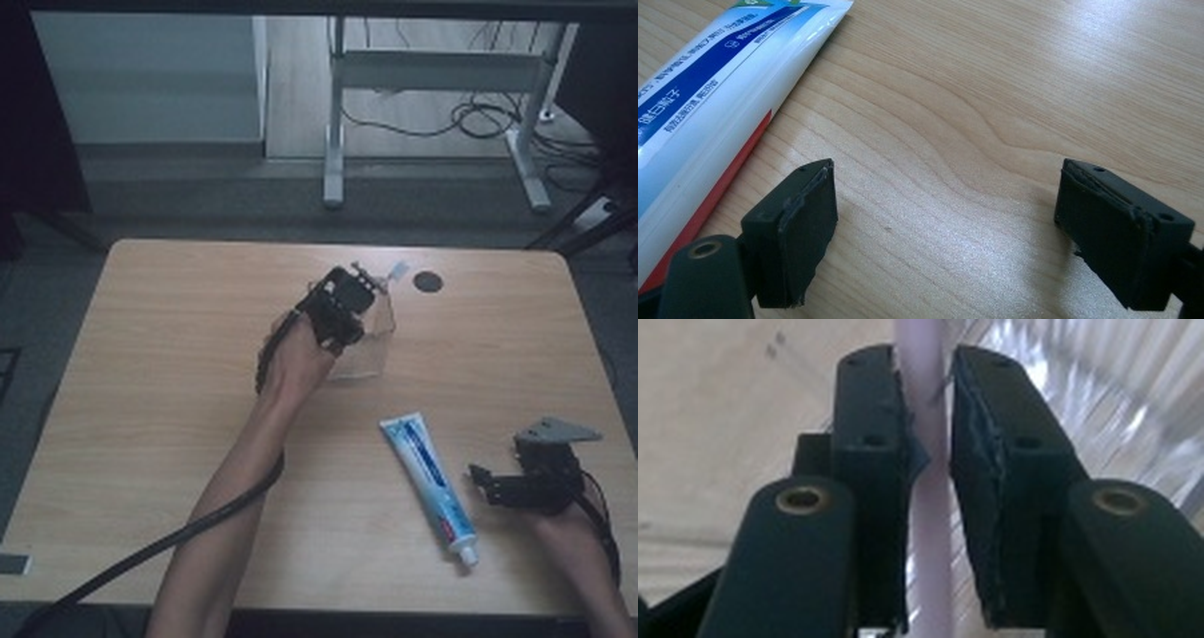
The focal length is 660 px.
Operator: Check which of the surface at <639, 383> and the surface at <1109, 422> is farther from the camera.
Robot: surface at <639, 383>
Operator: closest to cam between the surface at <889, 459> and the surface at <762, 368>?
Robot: surface at <889, 459>
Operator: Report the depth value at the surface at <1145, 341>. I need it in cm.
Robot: 17.7
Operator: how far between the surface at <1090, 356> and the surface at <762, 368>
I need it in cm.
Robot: 9.6
